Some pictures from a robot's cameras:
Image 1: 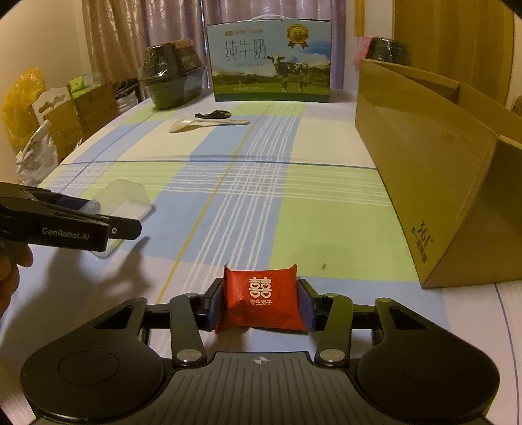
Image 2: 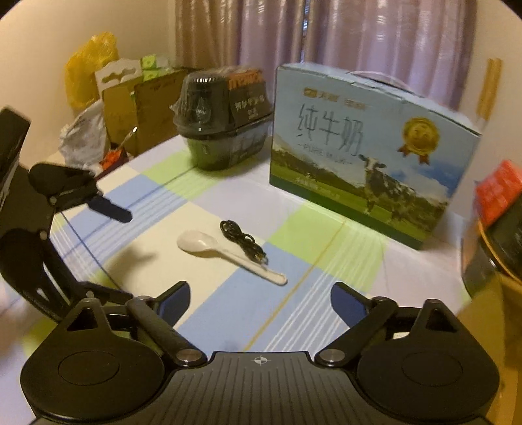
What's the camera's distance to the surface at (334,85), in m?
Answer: Approx. 0.254 metres.
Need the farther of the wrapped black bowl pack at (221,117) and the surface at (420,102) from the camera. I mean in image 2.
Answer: The wrapped black bowl pack at (221,117).
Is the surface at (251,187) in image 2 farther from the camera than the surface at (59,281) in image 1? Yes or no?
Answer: Yes.
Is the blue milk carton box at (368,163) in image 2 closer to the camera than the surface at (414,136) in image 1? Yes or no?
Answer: No.
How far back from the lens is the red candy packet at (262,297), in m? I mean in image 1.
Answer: Approx. 0.129 metres.
